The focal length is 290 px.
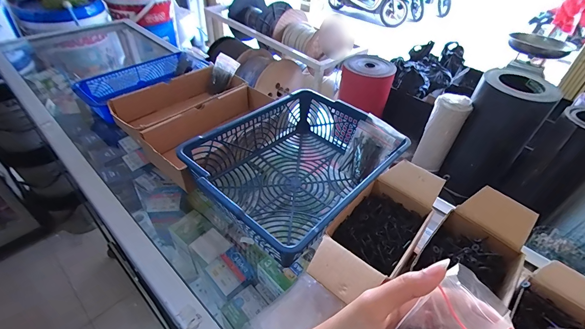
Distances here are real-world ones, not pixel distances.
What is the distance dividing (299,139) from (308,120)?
46 millimetres

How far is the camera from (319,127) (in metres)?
0.587

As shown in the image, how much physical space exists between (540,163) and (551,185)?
0.080 metres

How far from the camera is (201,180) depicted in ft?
1.205

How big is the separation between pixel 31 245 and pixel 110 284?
483 mm

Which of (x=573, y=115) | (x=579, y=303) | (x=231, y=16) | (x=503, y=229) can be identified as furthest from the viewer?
(x=231, y=16)

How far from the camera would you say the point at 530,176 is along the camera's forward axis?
1027 millimetres

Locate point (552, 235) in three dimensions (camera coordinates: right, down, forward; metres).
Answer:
(0.586, 0.160, 0.663)

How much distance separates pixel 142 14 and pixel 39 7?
0.381 meters

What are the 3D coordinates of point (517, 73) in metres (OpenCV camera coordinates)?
(0.809, -0.327, 1.059)

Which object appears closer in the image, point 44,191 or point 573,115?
point 573,115

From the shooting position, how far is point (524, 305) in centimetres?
27.8

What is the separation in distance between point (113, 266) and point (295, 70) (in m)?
1.531

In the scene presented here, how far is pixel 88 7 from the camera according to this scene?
1.243 meters

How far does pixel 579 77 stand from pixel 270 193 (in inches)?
82.59

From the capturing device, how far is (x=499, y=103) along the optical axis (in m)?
0.965

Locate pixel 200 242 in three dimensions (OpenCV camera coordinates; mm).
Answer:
(-174, 146, 554)

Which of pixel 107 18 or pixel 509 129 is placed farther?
pixel 107 18

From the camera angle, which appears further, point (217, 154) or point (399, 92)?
point (399, 92)

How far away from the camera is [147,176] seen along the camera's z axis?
68.1 cm

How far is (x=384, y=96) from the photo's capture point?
1.501 metres

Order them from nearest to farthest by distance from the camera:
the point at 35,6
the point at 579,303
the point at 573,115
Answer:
the point at 579,303
the point at 573,115
the point at 35,6

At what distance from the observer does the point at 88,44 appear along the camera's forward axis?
1213 millimetres
